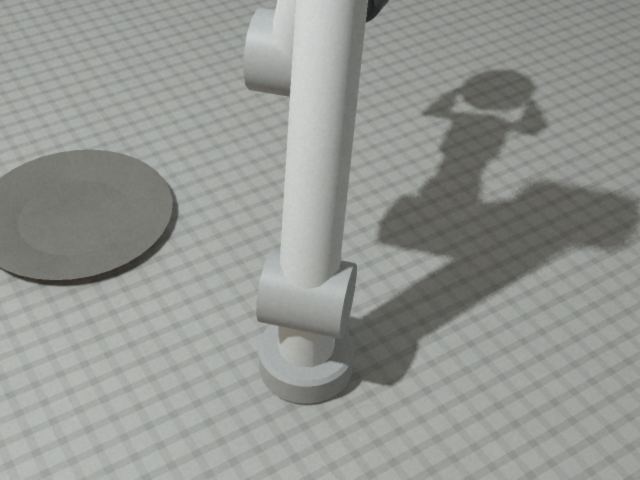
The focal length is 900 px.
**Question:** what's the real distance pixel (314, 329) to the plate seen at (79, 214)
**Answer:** About 390 millimeters, straight-line.

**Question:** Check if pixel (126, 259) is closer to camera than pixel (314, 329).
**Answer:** no

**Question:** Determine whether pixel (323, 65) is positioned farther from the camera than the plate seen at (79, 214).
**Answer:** no

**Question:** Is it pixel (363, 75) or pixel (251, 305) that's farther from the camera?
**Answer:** pixel (363, 75)

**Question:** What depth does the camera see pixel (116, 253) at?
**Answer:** Maybe 1012 millimeters.

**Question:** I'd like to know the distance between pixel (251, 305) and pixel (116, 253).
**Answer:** Estimated: 168 millimeters.

